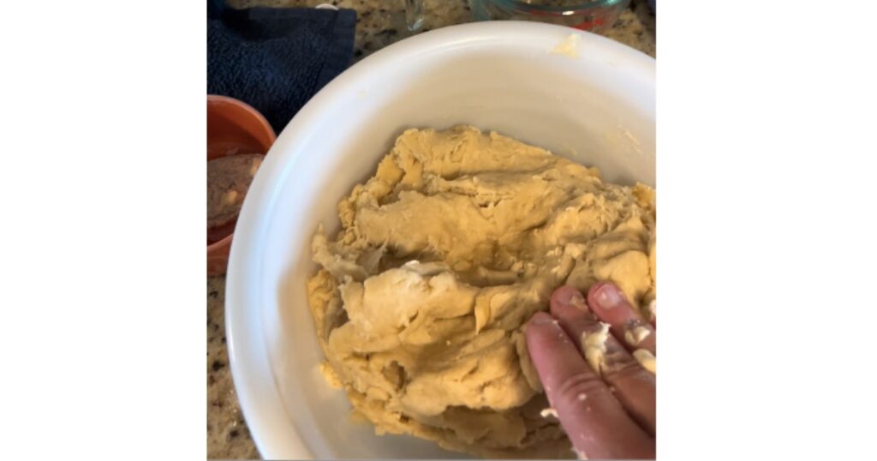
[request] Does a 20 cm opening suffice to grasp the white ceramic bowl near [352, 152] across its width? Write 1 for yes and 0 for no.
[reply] 0
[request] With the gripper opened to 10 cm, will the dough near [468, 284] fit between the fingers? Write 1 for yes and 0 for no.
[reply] 0
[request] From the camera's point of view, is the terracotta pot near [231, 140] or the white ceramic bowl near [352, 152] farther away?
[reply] The terracotta pot
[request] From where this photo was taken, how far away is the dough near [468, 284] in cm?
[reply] 44.5 cm
